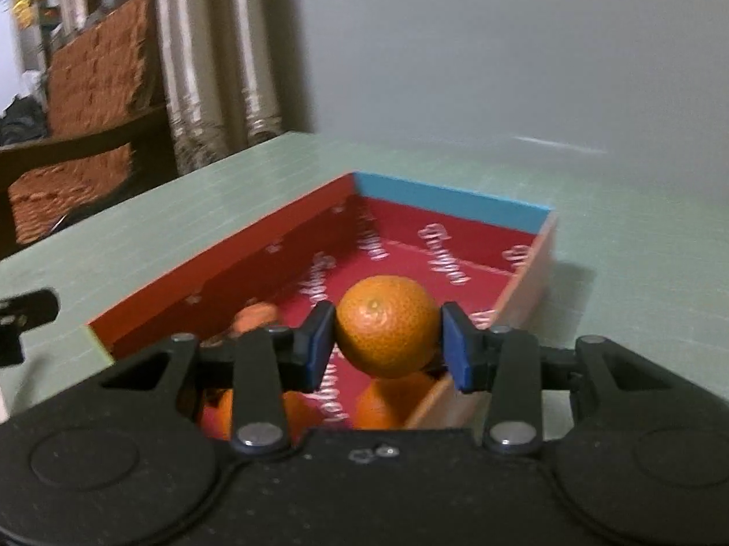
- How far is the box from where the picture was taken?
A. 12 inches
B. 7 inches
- A. 12 inches
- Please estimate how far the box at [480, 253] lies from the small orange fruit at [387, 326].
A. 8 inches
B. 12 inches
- A. 8 inches
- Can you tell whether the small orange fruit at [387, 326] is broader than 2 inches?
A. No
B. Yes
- A. No
